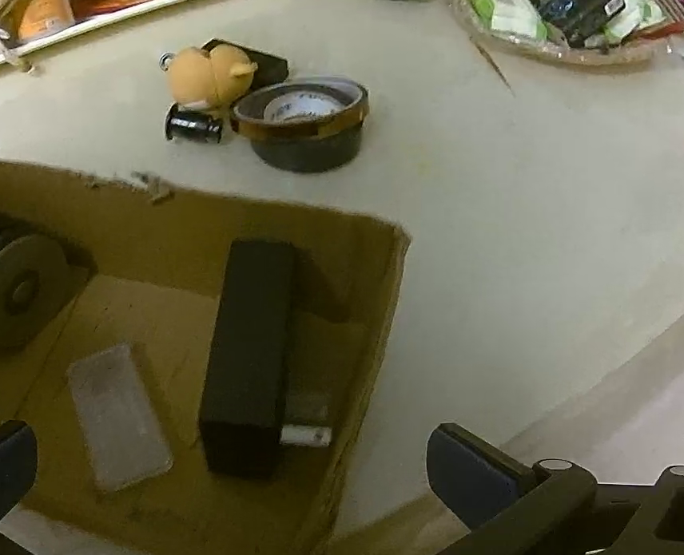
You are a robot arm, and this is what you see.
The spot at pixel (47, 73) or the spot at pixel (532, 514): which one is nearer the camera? spot at pixel (532, 514)
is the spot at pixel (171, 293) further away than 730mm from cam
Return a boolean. false
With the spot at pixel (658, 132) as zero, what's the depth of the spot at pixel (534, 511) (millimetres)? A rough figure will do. -345
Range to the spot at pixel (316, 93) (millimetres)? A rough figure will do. 384
